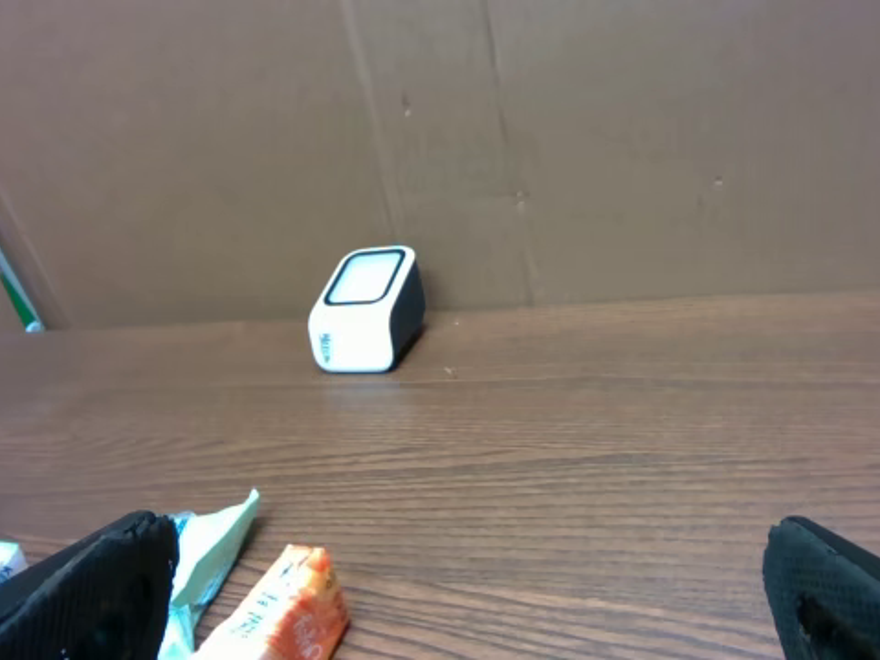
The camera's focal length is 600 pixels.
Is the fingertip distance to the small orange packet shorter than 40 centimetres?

yes

